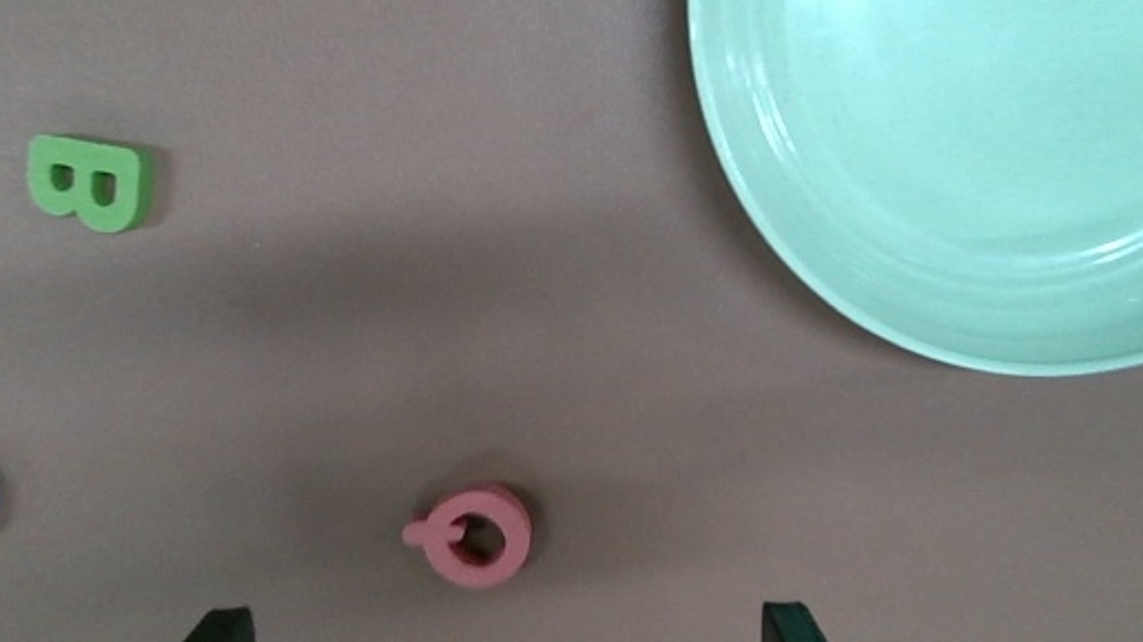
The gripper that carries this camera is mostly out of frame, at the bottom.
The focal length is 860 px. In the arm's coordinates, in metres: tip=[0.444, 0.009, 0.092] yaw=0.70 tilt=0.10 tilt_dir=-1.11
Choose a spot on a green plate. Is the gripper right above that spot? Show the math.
Green plate: pixel (1004, 83)
Where the gripper would land: (534, 434)
Error right in the image ≈ 0.131 m
Error up in the image ≈ 0.103 m
Image right, in the arm's axes = (cos(yaw), sin(yaw)) = (cos(0.70), sin(0.70)) = (0.765, 0.644)
Image up, in the arm's axes = (-sin(yaw), cos(yaw)) = (-0.644, 0.765)
Move = error right × image right + error up × image up = 0.131 × (0.765, 0.644) + 0.103 × (-0.644, 0.765) = (0.034, 0.163) m
Target = tip + move = (0.444, 0.009) + (0.034, 0.163) = (0.478, 0.172) m
Distance to move = √(0.034² + 0.163²) = 0.167 m
Lined up (within 0.02 m)? 0.167 ≥ 0.02, so no
